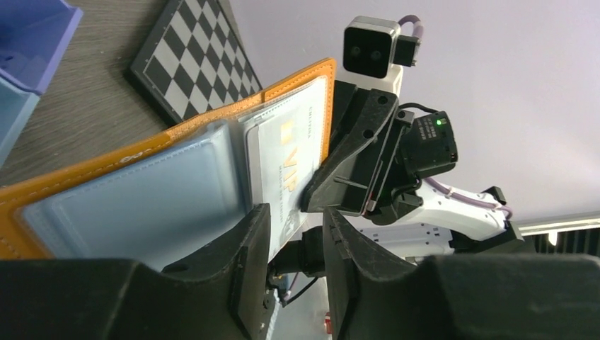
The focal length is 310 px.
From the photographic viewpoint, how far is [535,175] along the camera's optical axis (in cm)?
78.7

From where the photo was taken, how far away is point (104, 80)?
302mm

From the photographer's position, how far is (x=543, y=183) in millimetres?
795

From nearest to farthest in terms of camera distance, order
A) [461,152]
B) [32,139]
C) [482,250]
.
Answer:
[32,139], [482,250], [461,152]

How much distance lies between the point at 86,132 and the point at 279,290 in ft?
1.511

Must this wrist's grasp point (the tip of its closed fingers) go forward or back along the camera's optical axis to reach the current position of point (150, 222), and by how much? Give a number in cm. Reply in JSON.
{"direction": "back", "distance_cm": 3.8}

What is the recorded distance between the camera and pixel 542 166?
0.773 meters

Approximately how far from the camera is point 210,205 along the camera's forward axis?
126 mm

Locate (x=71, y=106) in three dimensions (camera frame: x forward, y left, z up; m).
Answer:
(0.262, 0.198, 0.056)

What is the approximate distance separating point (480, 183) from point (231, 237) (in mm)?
877

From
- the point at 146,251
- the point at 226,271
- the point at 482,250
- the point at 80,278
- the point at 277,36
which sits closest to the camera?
the point at 80,278

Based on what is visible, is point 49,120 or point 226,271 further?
point 49,120

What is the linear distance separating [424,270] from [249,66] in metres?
0.678

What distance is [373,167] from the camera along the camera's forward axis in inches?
9.60

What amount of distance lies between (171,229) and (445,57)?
740 mm

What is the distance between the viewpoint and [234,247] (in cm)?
8.9

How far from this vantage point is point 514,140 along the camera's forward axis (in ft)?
2.471

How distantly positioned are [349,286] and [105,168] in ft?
0.273

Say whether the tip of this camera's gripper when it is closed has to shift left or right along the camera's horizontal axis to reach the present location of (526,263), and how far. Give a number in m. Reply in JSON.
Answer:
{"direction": "right", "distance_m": 0.028}

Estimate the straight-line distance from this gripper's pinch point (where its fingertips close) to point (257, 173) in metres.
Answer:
0.026

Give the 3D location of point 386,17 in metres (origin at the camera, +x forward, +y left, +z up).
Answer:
(0.666, -0.190, 0.337)

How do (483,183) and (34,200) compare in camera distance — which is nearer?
(34,200)

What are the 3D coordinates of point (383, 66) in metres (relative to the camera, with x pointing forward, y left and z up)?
(0.259, -0.071, 0.088)

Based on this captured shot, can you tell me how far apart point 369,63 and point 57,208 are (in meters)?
0.242

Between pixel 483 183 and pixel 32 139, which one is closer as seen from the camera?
pixel 32 139

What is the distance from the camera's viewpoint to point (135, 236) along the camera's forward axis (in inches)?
4.31

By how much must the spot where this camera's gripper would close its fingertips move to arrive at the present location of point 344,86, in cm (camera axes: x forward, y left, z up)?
(10.1, -4.0, 8.7)
